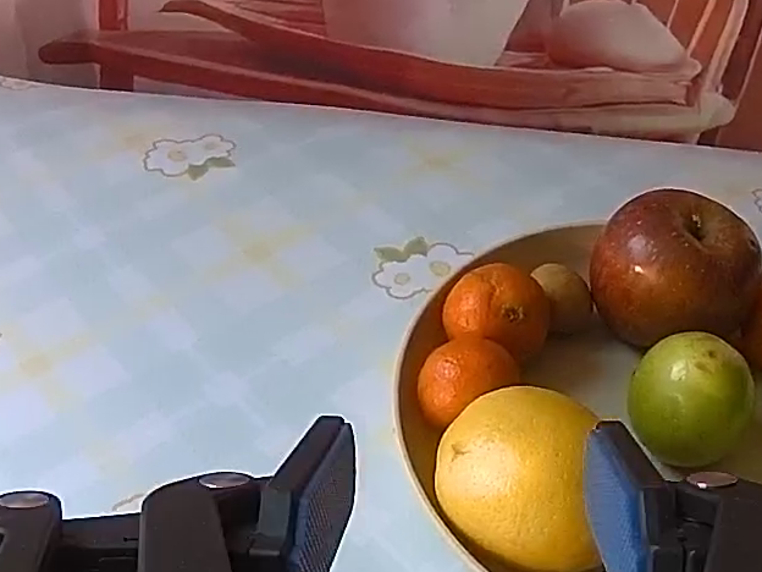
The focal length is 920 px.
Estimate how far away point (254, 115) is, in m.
0.473
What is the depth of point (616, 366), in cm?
34.8
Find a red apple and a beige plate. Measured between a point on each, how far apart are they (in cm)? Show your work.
Red apple: pixel (678, 264), depth ≈ 32.3 cm
Beige plate: pixel (590, 364), depth ≈ 34.6 cm
Gap across the image ≈ 4.9 cm
Depth gap = 34.6 − 32.3 = 2.3 cm
Distance = √(gap across the image² + depth gap²) = √(4.9² + 2.3²) = 5.4 cm
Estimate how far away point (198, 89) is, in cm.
59.4
